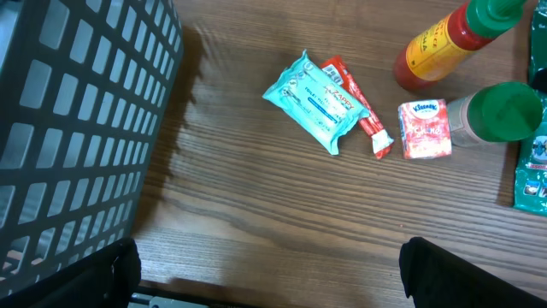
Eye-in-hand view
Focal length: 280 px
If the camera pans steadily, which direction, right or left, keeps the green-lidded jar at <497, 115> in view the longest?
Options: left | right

right

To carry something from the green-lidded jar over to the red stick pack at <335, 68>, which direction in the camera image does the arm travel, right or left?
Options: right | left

left

